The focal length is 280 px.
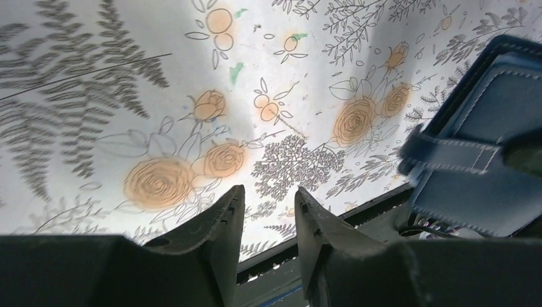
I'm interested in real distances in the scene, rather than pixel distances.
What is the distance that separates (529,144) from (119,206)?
0.225m

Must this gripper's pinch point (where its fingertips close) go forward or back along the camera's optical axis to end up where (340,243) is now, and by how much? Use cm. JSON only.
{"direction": "back", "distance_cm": 7.6}

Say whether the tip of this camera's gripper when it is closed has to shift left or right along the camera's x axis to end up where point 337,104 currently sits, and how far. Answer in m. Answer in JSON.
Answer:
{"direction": "right", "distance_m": 0.049}

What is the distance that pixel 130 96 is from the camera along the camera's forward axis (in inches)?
5.22

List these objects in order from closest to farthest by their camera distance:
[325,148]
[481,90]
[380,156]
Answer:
[481,90], [325,148], [380,156]

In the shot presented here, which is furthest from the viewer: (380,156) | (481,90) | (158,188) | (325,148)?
(380,156)

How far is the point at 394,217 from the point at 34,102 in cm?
35.0

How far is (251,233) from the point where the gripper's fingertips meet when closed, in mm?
95

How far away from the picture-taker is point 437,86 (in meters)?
0.238

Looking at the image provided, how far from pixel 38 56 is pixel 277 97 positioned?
0.379ft

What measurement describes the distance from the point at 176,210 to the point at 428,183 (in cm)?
16.4

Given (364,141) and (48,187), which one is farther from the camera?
(364,141)

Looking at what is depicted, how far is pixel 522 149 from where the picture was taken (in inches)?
5.44

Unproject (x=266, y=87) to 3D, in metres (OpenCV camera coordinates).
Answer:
(-0.003, -0.041, 0.163)

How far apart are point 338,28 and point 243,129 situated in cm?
8.3

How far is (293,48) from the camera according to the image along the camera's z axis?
0.158 meters

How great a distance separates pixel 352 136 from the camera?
0.222 metres

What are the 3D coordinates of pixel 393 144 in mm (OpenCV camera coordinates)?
(113, -11, 255)

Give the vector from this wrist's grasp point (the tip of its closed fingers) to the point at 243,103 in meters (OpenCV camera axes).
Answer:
(-0.015, -0.050, 0.013)

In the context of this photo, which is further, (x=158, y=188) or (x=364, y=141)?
(x=364, y=141)

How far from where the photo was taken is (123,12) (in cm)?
11.4

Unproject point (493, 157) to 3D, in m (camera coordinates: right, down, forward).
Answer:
(0.121, 0.001, 0.148)

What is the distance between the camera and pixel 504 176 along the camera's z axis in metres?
0.153

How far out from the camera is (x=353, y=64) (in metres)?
0.184

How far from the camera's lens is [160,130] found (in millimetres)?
148

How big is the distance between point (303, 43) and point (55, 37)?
117 mm
